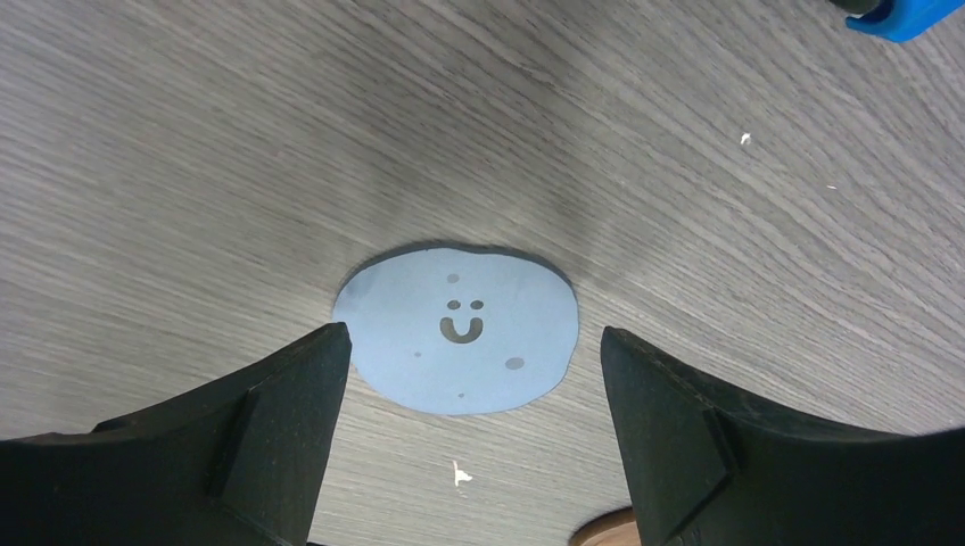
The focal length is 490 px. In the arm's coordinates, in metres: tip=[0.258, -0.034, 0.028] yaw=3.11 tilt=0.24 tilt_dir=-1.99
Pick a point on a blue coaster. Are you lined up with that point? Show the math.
Blue coaster: pixel (460, 317)
Where the gripper would land: (468, 301)
Gap right in the image ≈ -0.003 m
Gap up in the image ≈ -0.007 m
Image right, in the arm's axes = (cos(yaw), sin(yaw)) = (cos(3.11), sin(3.11)) = (-1.000, 0.032)
Image up, in the arm's axes = (-sin(yaw), cos(yaw)) = (-0.032, -1.000)
Move = gap right · image right + gap up · image up = -0.003 · (-1.000, 0.032) + (-0.007) · (-0.032, -1.000) = (0.003, 0.007) m
Goal = tip + move = (0.258, -0.034) + (0.003, 0.007) = (0.261, -0.027) m
Length of the move = √(0.003² + 0.007²) = 0.008 m
Lined up (within 0.02 m)? 0.008 < 0.02, so yes
